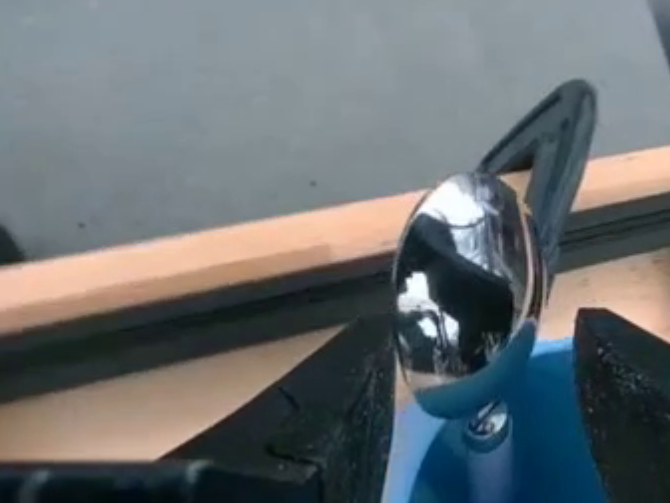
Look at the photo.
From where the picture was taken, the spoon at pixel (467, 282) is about 0.100 metres away.
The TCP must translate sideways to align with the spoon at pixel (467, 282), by 0.005 metres to the left.
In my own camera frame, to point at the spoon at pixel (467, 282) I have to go up.
